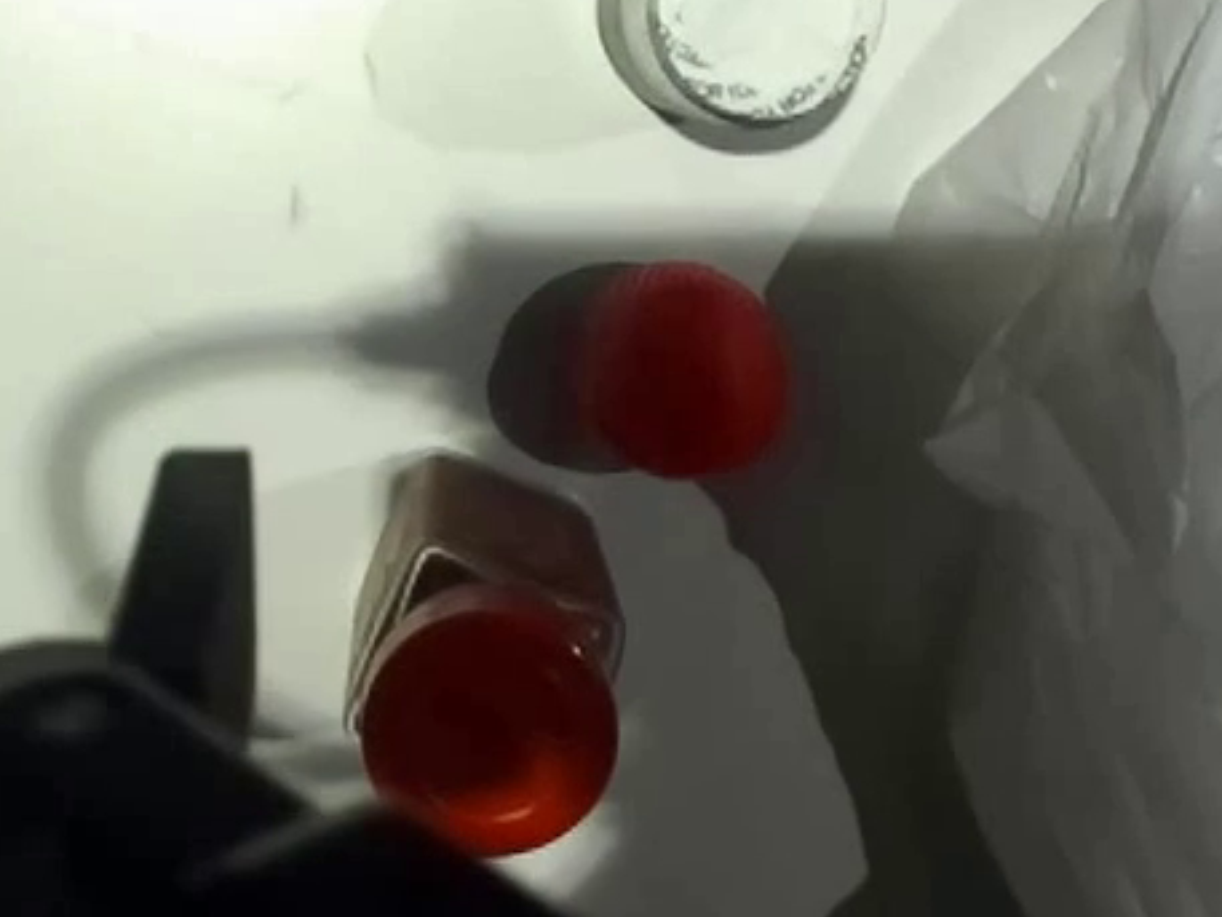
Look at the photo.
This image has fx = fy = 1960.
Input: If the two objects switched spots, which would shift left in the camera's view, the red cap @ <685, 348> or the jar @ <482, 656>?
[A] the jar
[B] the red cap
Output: B
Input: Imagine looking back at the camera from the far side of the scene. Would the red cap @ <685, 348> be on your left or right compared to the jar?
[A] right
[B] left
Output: B
